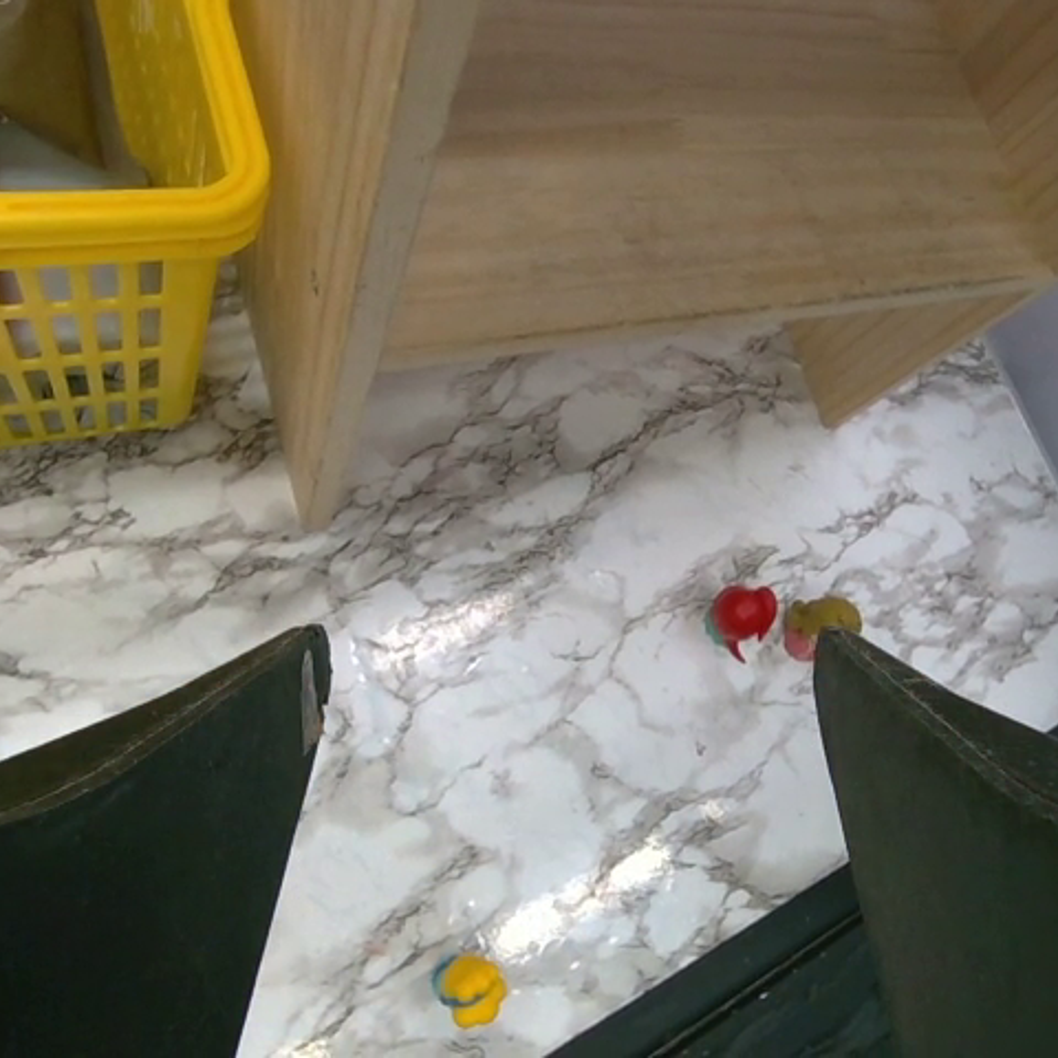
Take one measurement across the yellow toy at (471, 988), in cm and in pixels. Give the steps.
Physical span ≈ 3.0 cm
Opposite edges: (447, 1006), (498, 969)
Span in pixels = √((498 − 447)² + (1006 − 969)²) = 63 px
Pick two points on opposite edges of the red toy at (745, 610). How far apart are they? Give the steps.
Physical span ≈ 4.5 cm
Opposite edges: (720, 642), (764, 587)
Span in pixels = √((764 − 720)² + (642 − 587)²) = 70 px
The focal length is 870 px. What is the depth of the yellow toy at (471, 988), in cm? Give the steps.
Depth = focal length × physical span ÷ span in pixels = 870 × 3.0 ÷ 63 = 41.4 cm
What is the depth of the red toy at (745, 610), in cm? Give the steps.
Depth = focal length × physical span ÷ span in pixels = 870 × 4.5 ÷ 70 = 55.9 cm
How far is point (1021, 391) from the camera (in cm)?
78.9
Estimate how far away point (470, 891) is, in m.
0.473
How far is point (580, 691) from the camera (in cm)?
52.9
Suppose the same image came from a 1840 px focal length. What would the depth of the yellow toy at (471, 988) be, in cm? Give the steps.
Depth = focal length × physical span ÷ span in pixels = 1840 × 3.0 ÷ 63 = 87.6 cm
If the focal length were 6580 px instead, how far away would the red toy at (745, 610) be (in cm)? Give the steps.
Depth = focal length × physical span ÷ span in pixels = 6580 × 4.5 ÷ 70 = 423.0 cm
